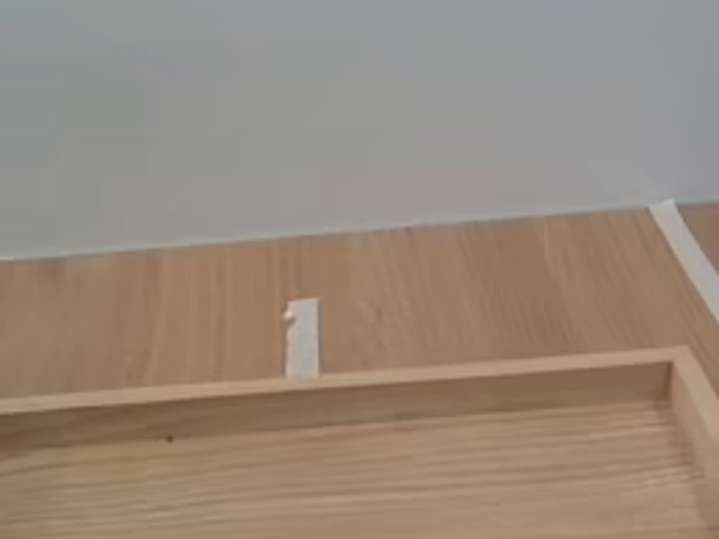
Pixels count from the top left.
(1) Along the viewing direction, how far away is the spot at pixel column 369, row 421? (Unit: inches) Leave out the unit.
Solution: 13.7
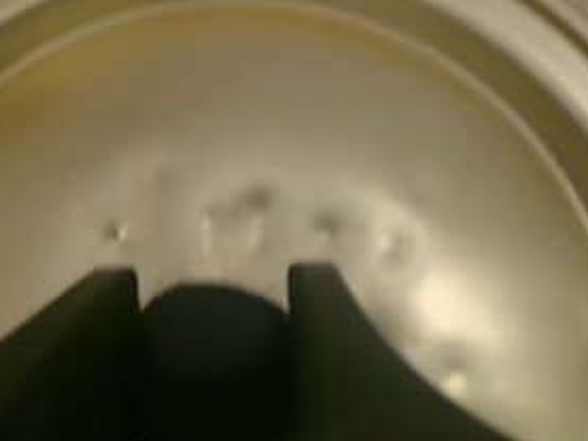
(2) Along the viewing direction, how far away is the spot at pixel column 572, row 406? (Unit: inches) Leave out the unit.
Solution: 5.8
